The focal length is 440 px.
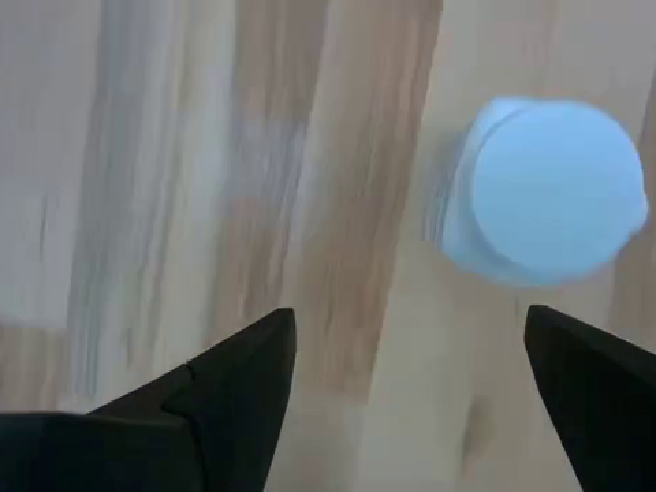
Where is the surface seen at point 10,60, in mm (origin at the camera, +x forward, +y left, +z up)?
(190, 127, 74)

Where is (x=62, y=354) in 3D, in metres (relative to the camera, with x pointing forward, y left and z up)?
(0.200, 0.113, -0.047)

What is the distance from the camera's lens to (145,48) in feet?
0.607

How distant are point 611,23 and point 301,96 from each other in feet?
0.426

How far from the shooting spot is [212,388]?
6.7 centimetres

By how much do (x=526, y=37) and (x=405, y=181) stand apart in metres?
0.076

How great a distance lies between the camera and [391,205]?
0.183m

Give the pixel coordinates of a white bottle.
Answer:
(551, 193)

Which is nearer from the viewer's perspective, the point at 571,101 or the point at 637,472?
the point at 637,472

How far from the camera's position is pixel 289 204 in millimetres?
186

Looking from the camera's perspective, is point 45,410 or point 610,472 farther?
point 45,410

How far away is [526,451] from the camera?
0.188 m

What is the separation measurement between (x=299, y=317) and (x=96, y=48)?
0.448 feet

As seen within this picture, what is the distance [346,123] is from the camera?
0.182 metres

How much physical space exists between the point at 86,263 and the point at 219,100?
0.289 ft

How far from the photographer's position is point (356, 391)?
192mm

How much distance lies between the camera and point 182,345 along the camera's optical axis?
0.641 feet

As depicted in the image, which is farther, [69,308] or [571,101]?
[69,308]
